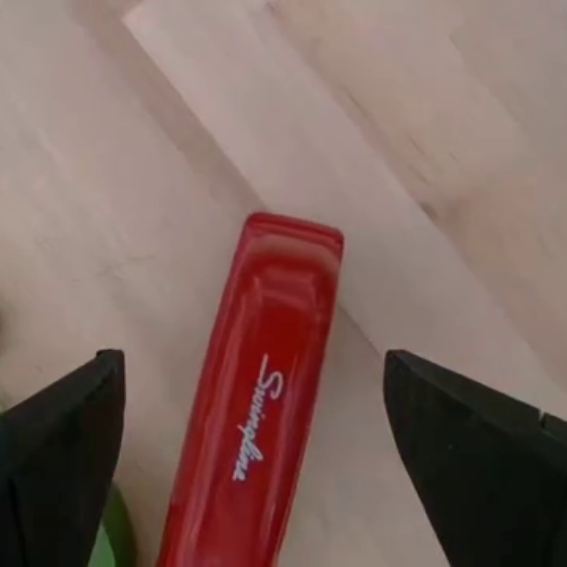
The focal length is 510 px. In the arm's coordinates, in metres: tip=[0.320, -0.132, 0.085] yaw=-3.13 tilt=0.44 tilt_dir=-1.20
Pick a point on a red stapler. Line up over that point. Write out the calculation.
Red stapler: pixel (249, 422)
Going straight down, the gripper lands at: (269, 364)
Offset right in the picture ≈ -0.005 m
Offset up in the picture ≈ -0.016 m
Picture right, in the arm's axes = (cos(yaw), sin(yaw)) = (cos(-3.13), sin(-3.13)) = (-1.000, -0.012)
Picture up, in the arm's axes = (-sin(yaw), cos(yaw)) = (0.012, -1.000)
Move = offset right × picture right + offset up × picture up = -0.005 × (-1.000, -0.012) + (-0.016) × (0.012, -1.000) = (0.005, 0.016) m
Goal = tip + move = (0.320, -0.132) + (0.005, 0.016) = (0.325, -0.116) m
Length of the move = √(0.005² + 0.016²) = 0.017 m
Lined up already (within 0.02 m)? 0.017 < 0.02, so yes
